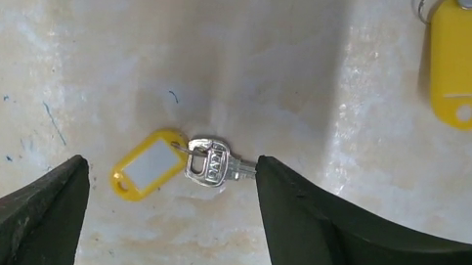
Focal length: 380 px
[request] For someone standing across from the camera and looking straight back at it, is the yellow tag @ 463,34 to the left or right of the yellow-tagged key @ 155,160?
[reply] Left.
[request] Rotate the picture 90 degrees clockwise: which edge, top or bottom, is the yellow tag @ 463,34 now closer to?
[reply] Bottom.
